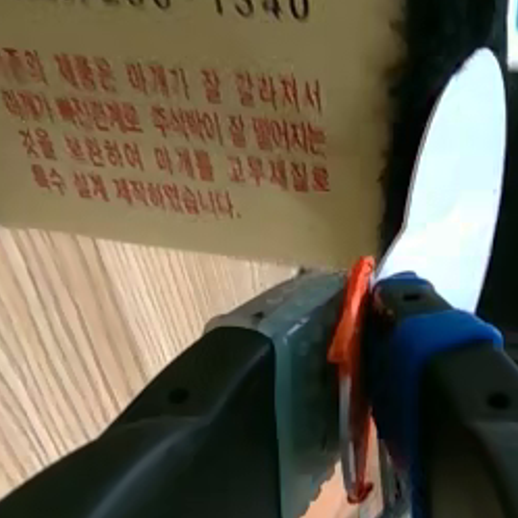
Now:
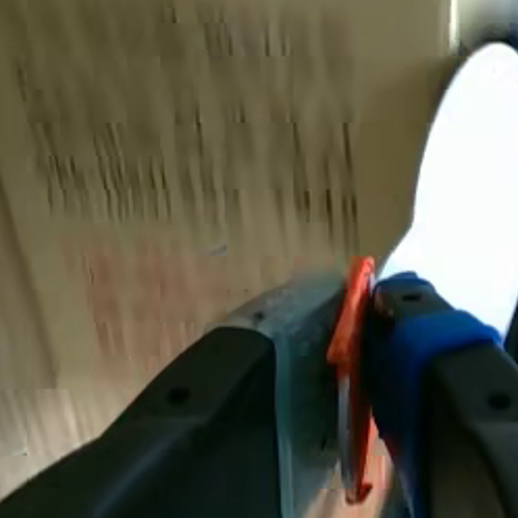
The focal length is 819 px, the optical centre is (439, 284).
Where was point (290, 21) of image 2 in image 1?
out of view
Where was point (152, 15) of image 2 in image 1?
out of view
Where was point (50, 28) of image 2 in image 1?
out of view
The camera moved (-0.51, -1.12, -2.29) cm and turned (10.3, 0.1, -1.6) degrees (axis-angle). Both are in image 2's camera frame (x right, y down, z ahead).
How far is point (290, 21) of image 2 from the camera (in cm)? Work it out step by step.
Match in image 1: out of view, so can't triangulate
Depth by eye ≈ 14.6 cm
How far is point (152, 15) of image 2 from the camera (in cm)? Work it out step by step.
Match in image 1: out of view, so can't triangulate
Depth by eye ≈ 15.1 cm
